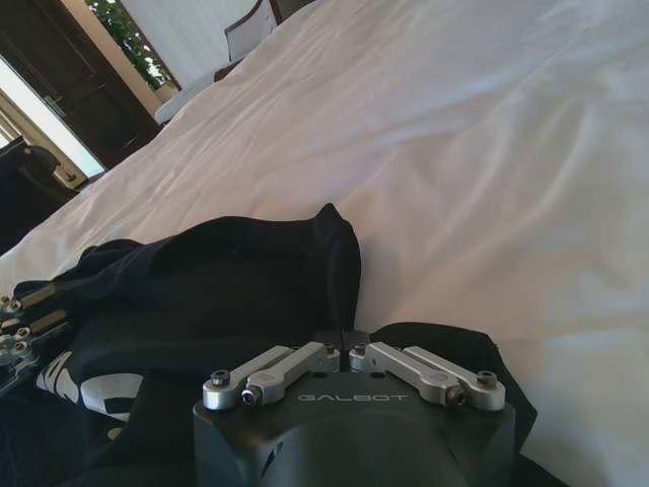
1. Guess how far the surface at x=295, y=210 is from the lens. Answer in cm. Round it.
32 cm.
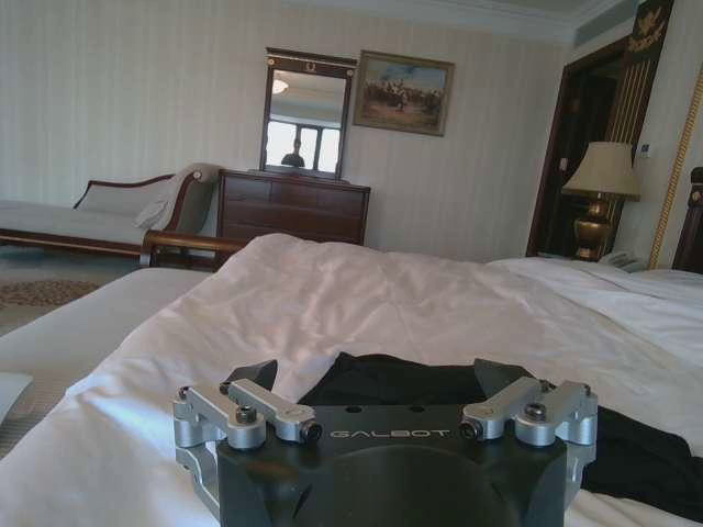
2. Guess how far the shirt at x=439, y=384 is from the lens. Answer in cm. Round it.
57 cm.
